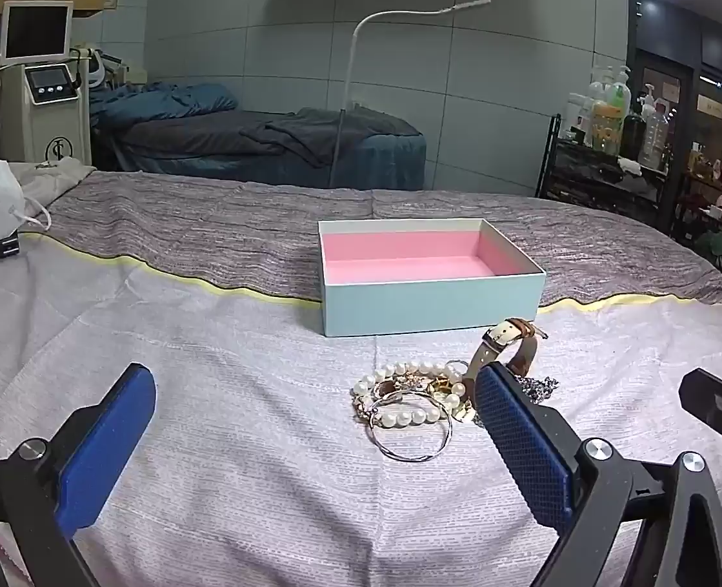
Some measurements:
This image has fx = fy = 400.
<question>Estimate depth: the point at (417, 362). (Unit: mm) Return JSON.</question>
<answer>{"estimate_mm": 295}</answer>
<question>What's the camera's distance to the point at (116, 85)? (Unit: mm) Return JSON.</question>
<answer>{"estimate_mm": 2037}</answer>
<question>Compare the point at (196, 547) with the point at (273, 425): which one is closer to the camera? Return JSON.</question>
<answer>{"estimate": "point at (196, 547)"}</answer>
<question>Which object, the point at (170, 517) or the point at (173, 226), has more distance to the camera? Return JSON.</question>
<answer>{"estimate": "point at (173, 226)"}</answer>
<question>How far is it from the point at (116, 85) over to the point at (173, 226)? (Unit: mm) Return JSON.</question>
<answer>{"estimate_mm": 2454}</answer>
